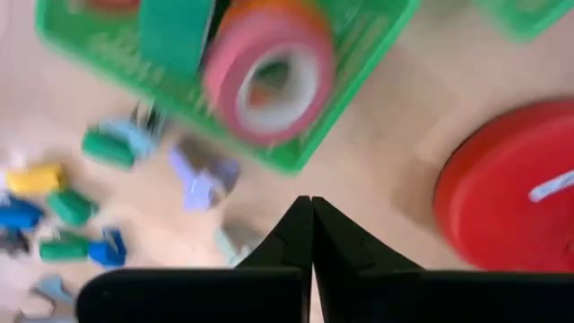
Relative to the camera, the point at (435, 178) sits at a depth of 22.7 cm.
In the comparison between the point at (15, 251) and the point at (25, 177), the closer to the camera is the point at (25, 177).
The estimated depth of the point at (508, 125) from the camera is 19.8 cm.
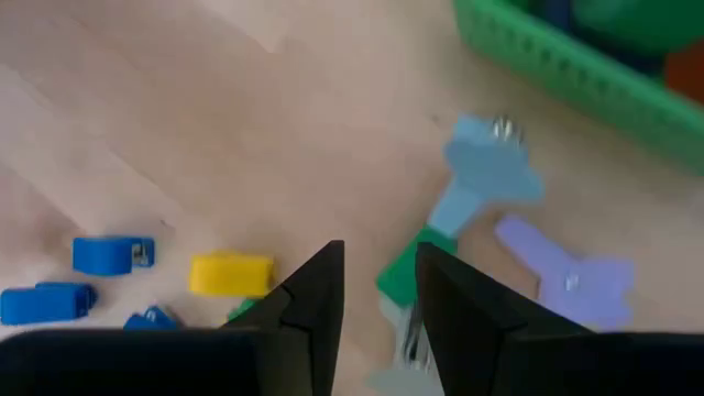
Relative to the camera, the point at (626, 66) sits at a depth of 12.3 cm.
In the comparison between the point at (404, 124) and the point at (20, 224), the closer to the camera is the point at (404, 124).
The estimated depth of the point at (425, 173) from the camera is 17.1 cm.
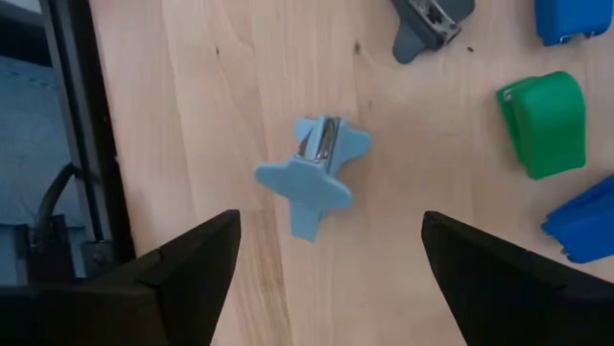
Relative to the camera, the point at (471, 216) sits at a depth of 14.1 cm.
In the comparison between the point at (376, 132) and the point at (150, 148), the closer to the camera is the point at (376, 132).
The estimated depth of the point at (299, 20) from the camera is 14.6 cm.
